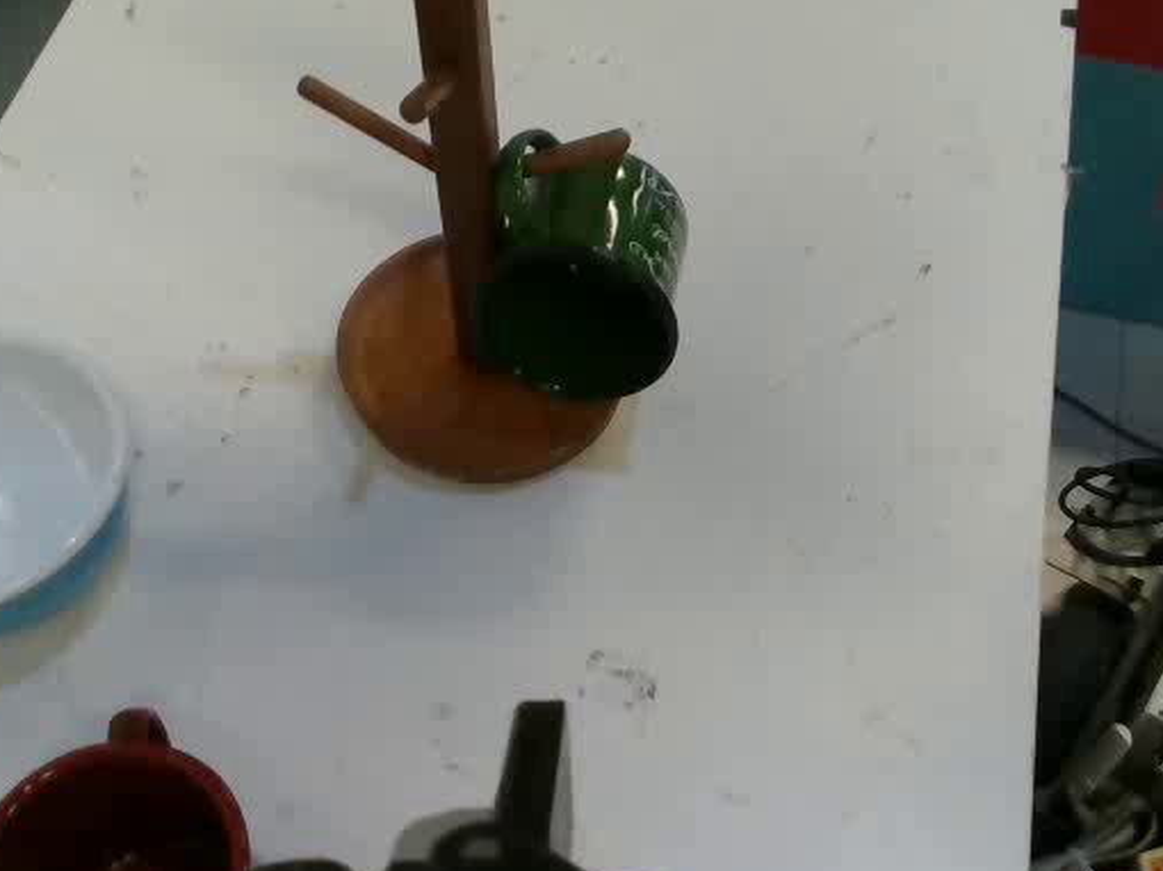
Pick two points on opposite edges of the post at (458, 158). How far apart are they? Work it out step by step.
True size: about 2.5 cm
Edges: (433, 162), (494, 154)
Size in pixels = sqrt((494 - 433)^2 + (162 - 154)^2) = 62 px
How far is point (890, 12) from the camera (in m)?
0.831
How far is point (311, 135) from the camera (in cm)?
78.3
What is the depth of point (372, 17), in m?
0.832
